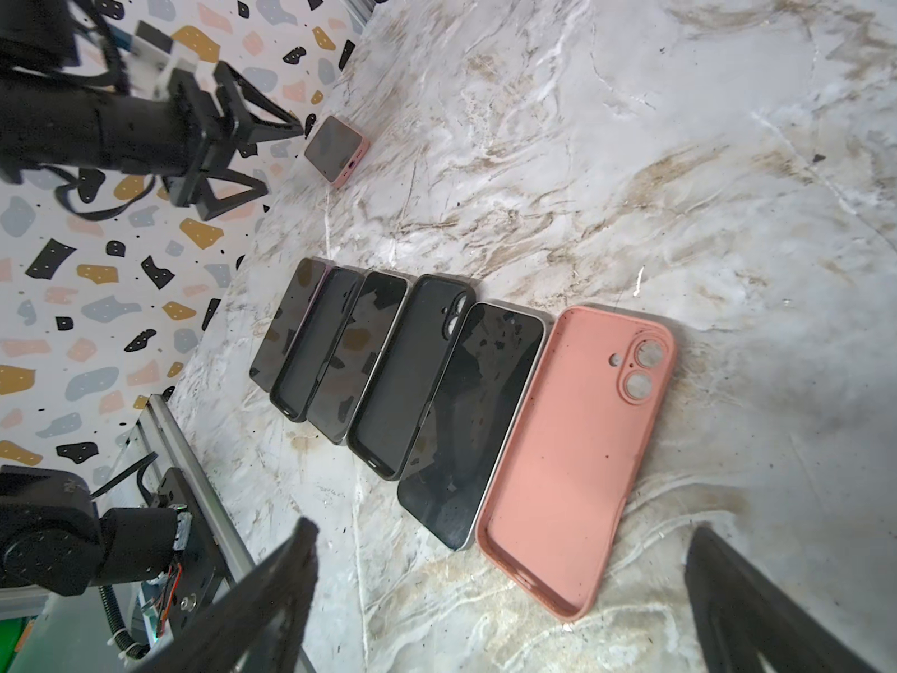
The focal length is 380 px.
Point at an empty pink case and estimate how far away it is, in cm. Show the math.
Location: (578, 455)
Opposite edges: (509, 436), (634, 480)
Size in the image = √((634 - 509)² + (480 - 436)²) = 133 px
Real size ≈ 7.8 cm
Distance = focal length · real size / size in the image = 380 · 7.8 / 133 = 22.3 cm
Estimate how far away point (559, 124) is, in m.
0.317
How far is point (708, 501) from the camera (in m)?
0.177
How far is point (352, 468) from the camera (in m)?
0.309
